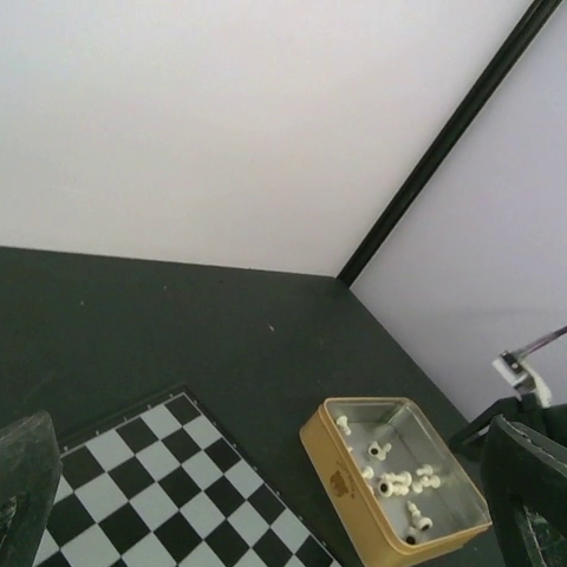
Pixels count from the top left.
How far forward until the jaws are level with the tan box @ <378, 522>? Answer in centimeters.
Approximately 24.0 cm
In the wrist view, how should the gripper be shifted to sit in line with the tan box @ <378, 522>? Answer in centimeters.
Right 10.4 cm, down 33.5 cm
